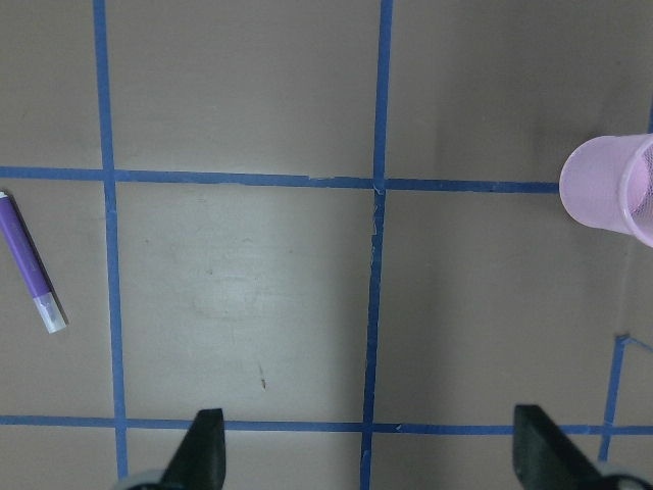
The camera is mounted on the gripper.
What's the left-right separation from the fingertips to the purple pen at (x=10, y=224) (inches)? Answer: 12 inches left, more or less.
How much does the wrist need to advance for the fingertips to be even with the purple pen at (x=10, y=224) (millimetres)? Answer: 261 millimetres from the fingertips.
